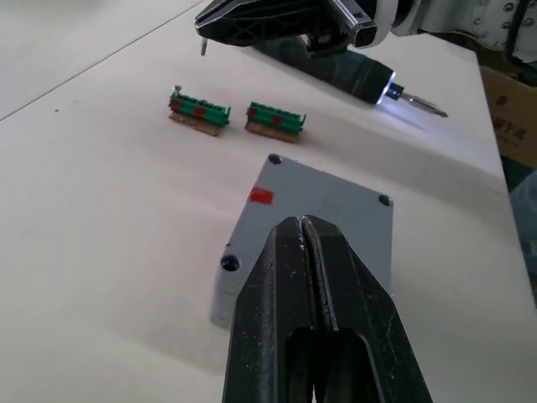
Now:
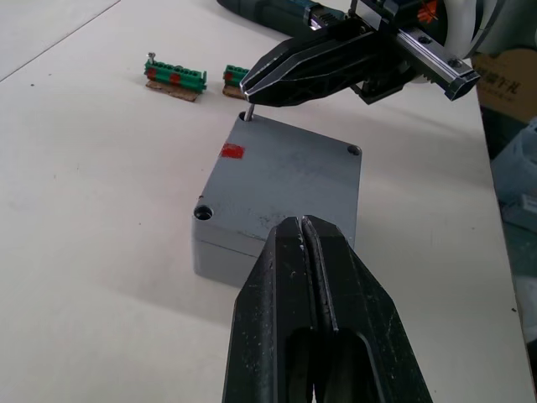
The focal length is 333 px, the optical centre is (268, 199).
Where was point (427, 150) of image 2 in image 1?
[449, 199]
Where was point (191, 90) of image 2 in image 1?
[214, 124]
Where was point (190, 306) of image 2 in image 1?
[204, 358]
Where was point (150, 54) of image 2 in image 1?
[176, 87]
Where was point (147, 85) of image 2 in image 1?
[170, 116]
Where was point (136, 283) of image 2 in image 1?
[149, 329]
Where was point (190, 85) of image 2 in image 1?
[214, 119]
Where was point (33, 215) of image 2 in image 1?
[47, 247]
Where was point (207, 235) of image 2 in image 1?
[231, 287]
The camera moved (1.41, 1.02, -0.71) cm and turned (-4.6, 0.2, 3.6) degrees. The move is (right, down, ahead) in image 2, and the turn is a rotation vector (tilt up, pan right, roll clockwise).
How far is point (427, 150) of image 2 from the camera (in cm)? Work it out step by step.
In image 1: (449, 199)
Lens distortion: small
Corrected for the turn = (449, 199) rotated by (4.6, -0.2, -3.6) degrees = (447, 161)
Parallax in x = 447 − 427 = 20 px
Pixels from centre = 447 − 268 = 179 px
Depth = (focal length × move right − pixels from centre × move ahead) / parallax = (333 × 1.41 − 179 × (-0.71)) / 20 = (469.53 − (-127.09)) / 20 = 596.62 / 20 = 29.8 cm
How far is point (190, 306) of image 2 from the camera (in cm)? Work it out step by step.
In image 1: (204, 358)
Lens distortion: small
Corrected for the turn = (204, 358) rotated by (4.6, -0.2, -3.6) degrees = (214, 330)
Parallax in x = 214 − 190 = 24 px
Pixels from centre = 214 − 268 = -54 px
Depth = (focal length × move right − pixels from centre × move ahead) / parallax = (333 × 1.41 − (-54) × (-0.71)) / 24 = (469.53 − 38.34) / 24 = 431.19 / 24 = 18.0 cm
